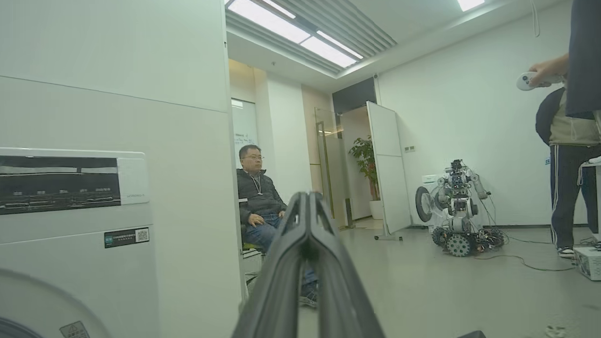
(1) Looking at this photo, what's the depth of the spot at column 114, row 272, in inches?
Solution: Its depth is about 15.9 in.
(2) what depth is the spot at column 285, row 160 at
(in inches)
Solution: About 153.8 in from the camera.
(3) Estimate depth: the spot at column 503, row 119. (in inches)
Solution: I'd estimate 123.1 in.
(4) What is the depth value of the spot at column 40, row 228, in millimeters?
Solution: About 359 mm from the camera.
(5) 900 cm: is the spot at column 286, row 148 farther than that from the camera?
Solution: Nope.
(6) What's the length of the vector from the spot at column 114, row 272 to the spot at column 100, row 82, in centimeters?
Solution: About 82.7 cm apart.
